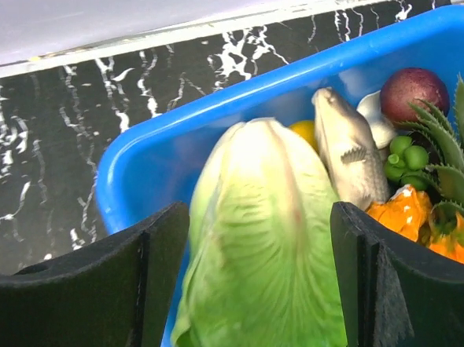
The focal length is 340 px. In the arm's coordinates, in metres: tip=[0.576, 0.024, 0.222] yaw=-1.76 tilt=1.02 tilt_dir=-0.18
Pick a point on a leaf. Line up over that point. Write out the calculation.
Leaf: at (456, 188)
Where the gripper would land: (263, 210)
Gap right in the picture ≈ 0.129 m
Gap up in the picture ≈ 0.013 m
Picture right, in the arm's axes = (cos(yaw), sin(yaw)) = (cos(-1.76), sin(-1.76)) = (-0.188, -0.982)
Picture up, in the arm's axes = (-sin(yaw), cos(yaw)) = (0.982, -0.188)
Move = gap right × picture right + gap up × picture up = 0.129 × (-0.188, -0.982) + 0.013 × (0.982, -0.188) = (-0.011, -0.129) m
New position = tip + move = (0.576, 0.024) + (-0.011, -0.129) = (0.565, -0.105) m
Length of the move = √((-0.011)² + (-0.129)²) = 0.129 m
Already lined up (within 0.02 m)? 0.129 ≥ 0.02, so no
